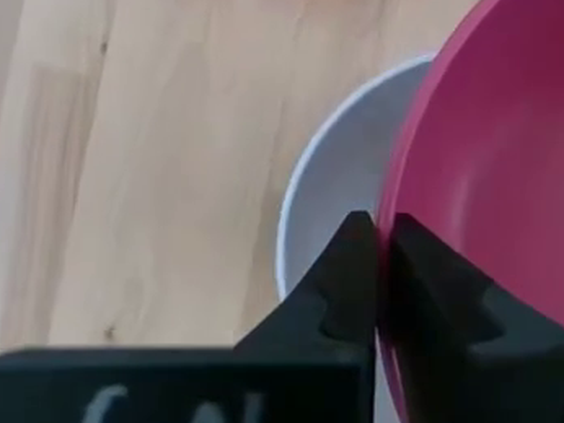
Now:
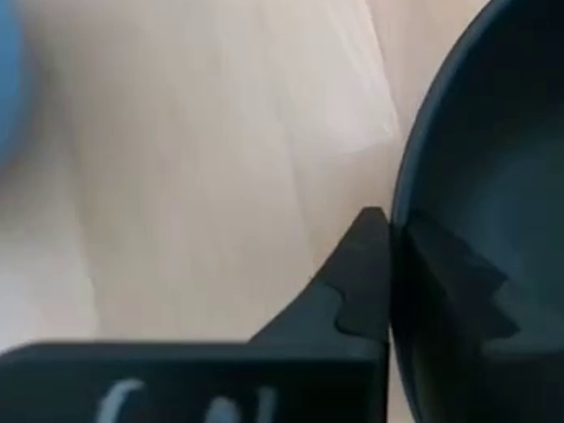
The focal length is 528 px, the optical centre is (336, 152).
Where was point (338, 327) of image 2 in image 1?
on the gripper
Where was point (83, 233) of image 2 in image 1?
hidden
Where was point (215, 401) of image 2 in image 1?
on the gripper
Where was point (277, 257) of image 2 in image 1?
out of view
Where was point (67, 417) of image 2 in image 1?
on the gripper
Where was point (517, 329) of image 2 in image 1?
on the gripper
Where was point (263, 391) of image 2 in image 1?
on the gripper
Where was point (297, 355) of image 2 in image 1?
on the gripper
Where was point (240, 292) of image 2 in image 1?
out of view
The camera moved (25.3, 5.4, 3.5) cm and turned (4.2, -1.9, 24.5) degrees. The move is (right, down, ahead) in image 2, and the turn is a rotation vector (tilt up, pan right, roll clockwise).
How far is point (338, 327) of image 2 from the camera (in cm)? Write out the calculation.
Same point in image 1: it moves with the camera, so can't triangulate
Estimated depth ≈ 6.2 cm
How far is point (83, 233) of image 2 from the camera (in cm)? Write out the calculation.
Same point in image 1: hidden, so can't triangulate
Estimated depth ≈ 22.0 cm
